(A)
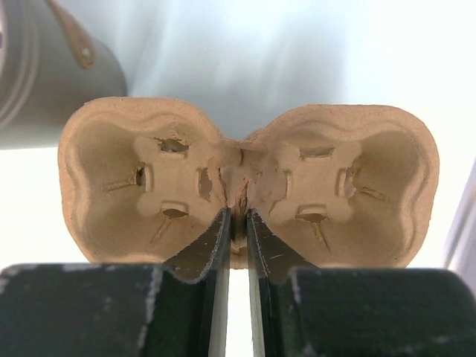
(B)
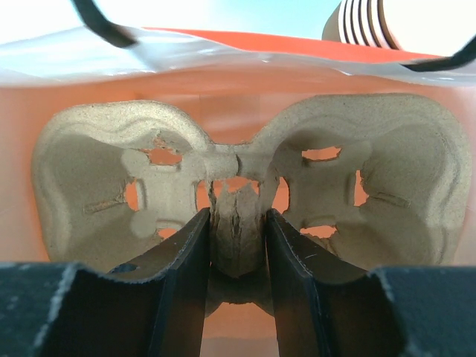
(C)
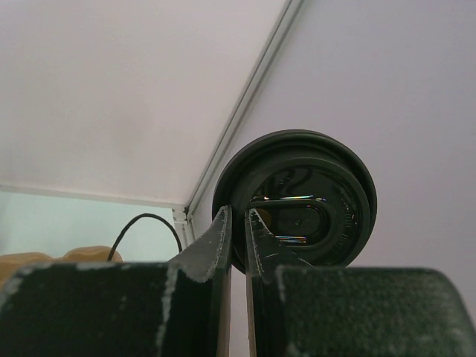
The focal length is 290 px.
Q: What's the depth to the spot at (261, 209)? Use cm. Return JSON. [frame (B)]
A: {"result_cm": 12.6}
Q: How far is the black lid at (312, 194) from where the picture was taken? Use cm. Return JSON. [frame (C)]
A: {"result_cm": 14.4}
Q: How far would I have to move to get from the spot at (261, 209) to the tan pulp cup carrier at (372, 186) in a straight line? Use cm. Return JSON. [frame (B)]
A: {"result_cm": 7.8}
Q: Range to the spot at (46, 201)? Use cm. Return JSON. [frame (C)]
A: {"result_cm": 65.1}
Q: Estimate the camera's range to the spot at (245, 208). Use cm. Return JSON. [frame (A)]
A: {"result_cm": 16.3}
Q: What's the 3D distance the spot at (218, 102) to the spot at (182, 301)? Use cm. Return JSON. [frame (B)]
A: {"result_cm": 25.1}
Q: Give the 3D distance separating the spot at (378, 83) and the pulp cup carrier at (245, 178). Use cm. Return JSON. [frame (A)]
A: {"result_cm": 20.8}
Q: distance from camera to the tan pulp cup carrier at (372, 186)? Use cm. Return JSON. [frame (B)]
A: {"result_cm": 16.6}
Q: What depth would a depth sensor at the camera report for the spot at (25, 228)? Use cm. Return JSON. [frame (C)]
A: {"result_cm": 58.3}
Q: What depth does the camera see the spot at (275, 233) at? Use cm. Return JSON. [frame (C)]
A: {"result_cm": 15.1}
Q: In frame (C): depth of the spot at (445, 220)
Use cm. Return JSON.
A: {"result_cm": 31.2}
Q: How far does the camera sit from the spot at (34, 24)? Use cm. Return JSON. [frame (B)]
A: {"result_cm": 28.7}
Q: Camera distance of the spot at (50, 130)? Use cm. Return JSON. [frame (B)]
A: {"result_cm": 12.8}
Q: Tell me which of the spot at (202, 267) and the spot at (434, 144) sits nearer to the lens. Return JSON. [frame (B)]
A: {"result": "spot at (202, 267)"}
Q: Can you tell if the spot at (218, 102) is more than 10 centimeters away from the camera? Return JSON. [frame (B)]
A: {"result": true}
